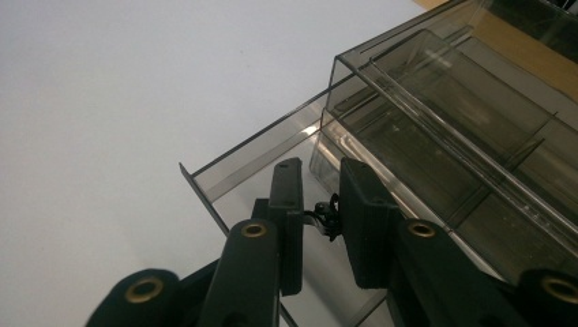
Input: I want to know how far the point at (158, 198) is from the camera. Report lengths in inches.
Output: 8.0 inches.
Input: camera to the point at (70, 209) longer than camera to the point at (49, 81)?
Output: No.
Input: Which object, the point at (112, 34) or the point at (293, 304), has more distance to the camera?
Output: The point at (112, 34).
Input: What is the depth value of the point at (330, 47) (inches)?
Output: 11.5 inches.
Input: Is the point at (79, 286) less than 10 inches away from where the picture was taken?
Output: Yes.
